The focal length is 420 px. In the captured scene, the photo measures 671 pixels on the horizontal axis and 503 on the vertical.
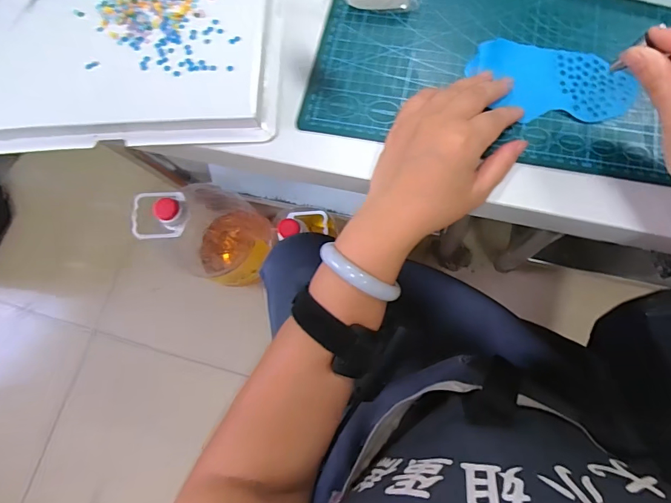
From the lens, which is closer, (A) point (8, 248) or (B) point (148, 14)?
(B) point (148, 14)

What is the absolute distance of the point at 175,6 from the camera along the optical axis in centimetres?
37.0

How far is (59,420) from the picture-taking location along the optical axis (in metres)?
1.277

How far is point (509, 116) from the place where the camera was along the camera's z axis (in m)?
0.287

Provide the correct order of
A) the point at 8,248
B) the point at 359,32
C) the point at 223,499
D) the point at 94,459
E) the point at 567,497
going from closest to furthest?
1. the point at 567,497
2. the point at 223,499
3. the point at 359,32
4. the point at 94,459
5. the point at 8,248

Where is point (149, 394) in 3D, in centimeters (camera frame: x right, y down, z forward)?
(-50.6, 39.1, 130.0)

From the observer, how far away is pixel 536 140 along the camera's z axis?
0.306 meters

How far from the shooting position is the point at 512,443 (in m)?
0.280

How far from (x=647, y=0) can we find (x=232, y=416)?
1.541ft

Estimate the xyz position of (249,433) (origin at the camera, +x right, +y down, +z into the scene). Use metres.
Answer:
(-0.053, 0.115, 0.294)

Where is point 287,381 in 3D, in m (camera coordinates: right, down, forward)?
(-0.029, 0.085, 0.298)

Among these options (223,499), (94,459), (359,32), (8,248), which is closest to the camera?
(223,499)

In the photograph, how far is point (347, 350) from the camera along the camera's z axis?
302 millimetres

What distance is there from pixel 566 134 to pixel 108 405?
4.249 ft

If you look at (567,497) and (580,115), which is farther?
(580,115)

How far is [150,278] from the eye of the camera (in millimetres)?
1249

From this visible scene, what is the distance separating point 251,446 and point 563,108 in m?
0.333

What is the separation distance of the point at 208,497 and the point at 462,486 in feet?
0.509

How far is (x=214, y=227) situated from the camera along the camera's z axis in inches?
44.85

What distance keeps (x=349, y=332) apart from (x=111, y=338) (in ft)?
3.653

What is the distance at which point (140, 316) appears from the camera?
4.078ft

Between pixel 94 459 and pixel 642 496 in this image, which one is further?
pixel 94 459

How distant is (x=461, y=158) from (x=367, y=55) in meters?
0.146
